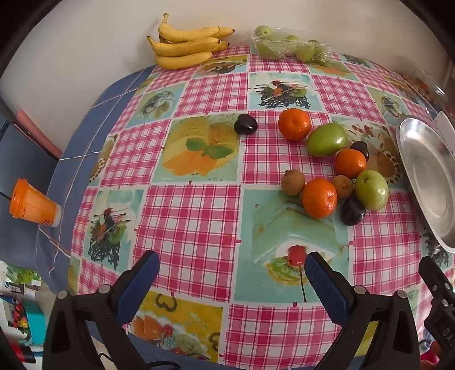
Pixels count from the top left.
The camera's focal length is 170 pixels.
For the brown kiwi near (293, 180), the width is 23 mm.
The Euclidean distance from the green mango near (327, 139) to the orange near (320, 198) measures 73 mm.
